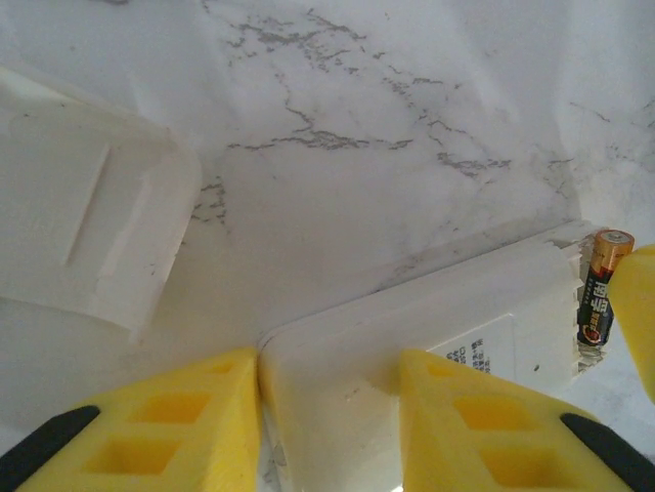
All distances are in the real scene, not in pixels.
The distance separating point (111, 19) and point (352, 230) is roughly 6.4 centimeters.
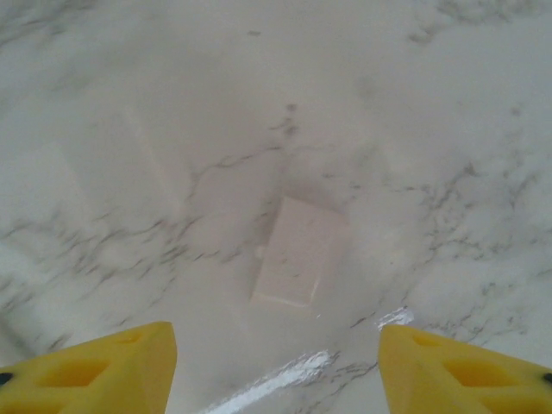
The distance separating point (148, 78) and point (160, 335) is roughly 11.7 centimeters.
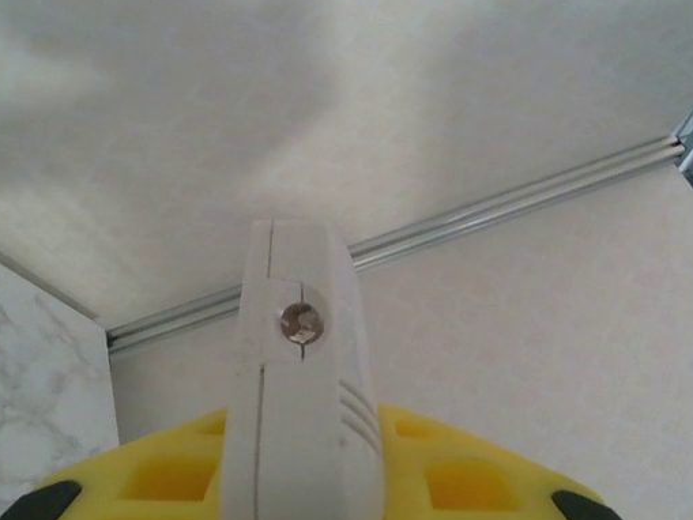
The distance separating point (643, 355) and point (689, 22) is roughly 43.1 centimeters.
